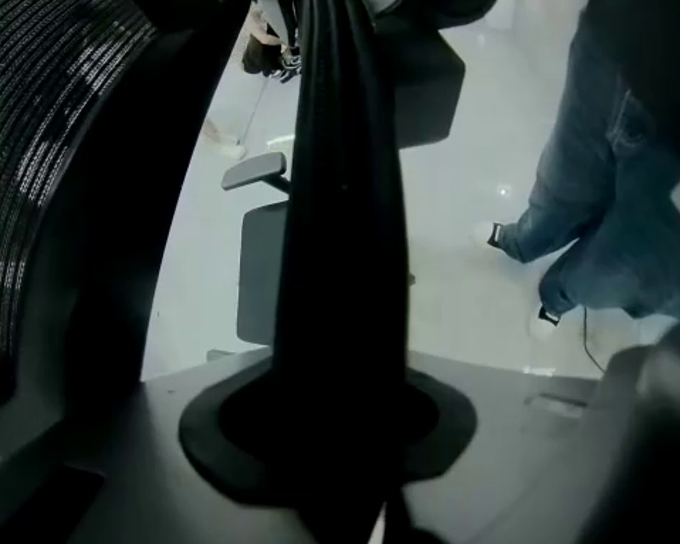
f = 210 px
Given pixel (166, 274) and pixel (453, 348), the farther one from the lens is pixel (166, 274).
Pixel (406, 185) and pixel (472, 316) are 2.2 feet apart.
Comparing pixel (205, 199) and pixel (406, 185), the smaller distance from the camera belongs to pixel (406, 185).
The z-distance from the camera to pixel (219, 341) is 4.4 feet.
Relative to the camera, pixel (472, 316) sits at a depth of 2.9 feet.
Along the camera's viewing axis, pixel (229, 195) is 4.8 feet out.
